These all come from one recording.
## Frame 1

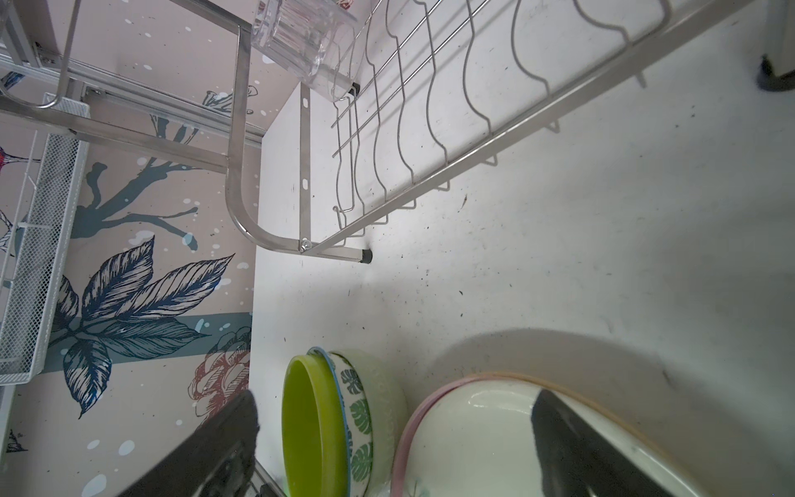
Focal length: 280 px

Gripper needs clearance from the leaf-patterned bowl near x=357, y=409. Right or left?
right
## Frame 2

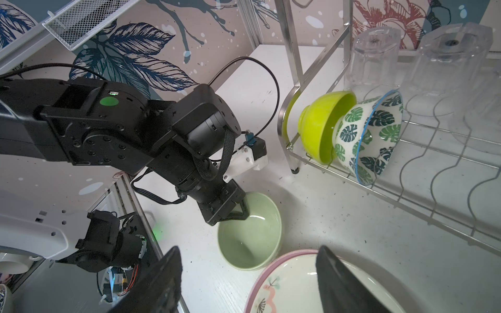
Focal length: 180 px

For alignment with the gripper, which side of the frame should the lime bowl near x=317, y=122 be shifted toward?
left
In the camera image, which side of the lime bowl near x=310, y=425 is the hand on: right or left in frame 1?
right
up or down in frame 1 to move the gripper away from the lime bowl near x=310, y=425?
up
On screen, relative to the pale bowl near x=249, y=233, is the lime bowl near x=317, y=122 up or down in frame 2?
up
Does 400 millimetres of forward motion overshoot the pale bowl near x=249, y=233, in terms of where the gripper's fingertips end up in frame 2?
Yes.
